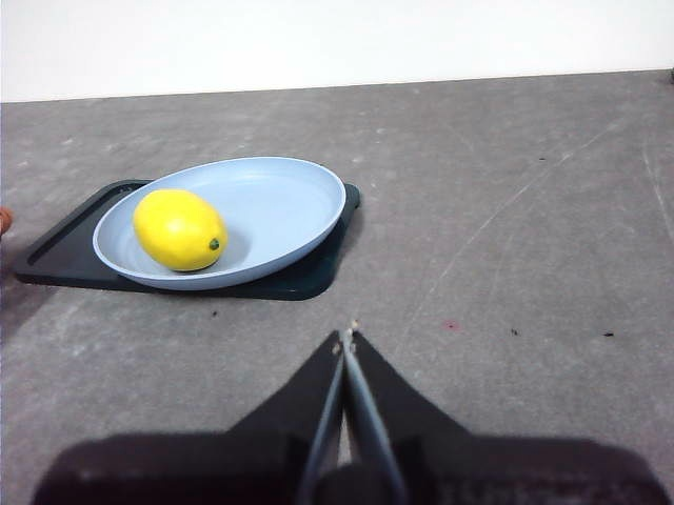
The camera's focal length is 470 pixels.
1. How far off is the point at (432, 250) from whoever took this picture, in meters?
0.366 meters
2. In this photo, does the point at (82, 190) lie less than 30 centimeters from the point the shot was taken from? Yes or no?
no
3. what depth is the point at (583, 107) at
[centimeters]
57.5 centimeters
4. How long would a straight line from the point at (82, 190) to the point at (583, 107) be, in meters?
0.585 meters
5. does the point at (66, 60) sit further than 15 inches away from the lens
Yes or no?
yes
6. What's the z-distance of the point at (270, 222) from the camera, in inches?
15.9 inches
